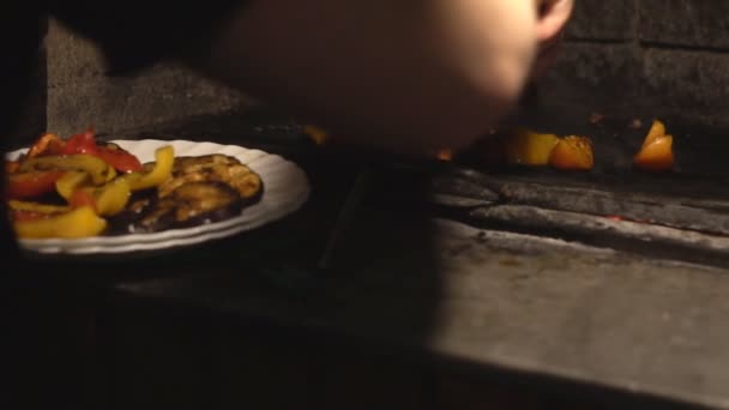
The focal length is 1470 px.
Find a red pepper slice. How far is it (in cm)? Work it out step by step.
Location: (102, 152)
Opposite edges: (68, 139), (140, 167)
Size in pixels = √((140 - 68)² + (167 - 139)²) = 77 px
Physical size ≈ 7.3 cm
Depth = focal length · physical size / size in pixels = 1470 · 7.3 / 77 = 139.4 cm
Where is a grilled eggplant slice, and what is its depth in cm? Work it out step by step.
Location: (192, 196)
Opposite edges: (110, 222), (257, 174)
Size in pixels = √((257 - 110)² + (222 - 174)²) = 155 px
Physical size ≈ 13.3 cm
Depth = focal length · physical size / size in pixels = 1470 · 13.3 / 155 = 126.1 cm
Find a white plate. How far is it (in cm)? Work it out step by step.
Location: (254, 216)
Opposite edges: (22, 245), (305, 175)
Size in pixels = √((305 - 22)² + (245 - 175)²) = 292 px
Physical size ≈ 25.1 cm
Depth = focal length · physical size / size in pixels = 1470 · 25.1 / 292 = 126.4 cm
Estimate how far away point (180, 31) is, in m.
0.865
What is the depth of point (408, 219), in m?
1.399
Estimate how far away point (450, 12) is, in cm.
89.4
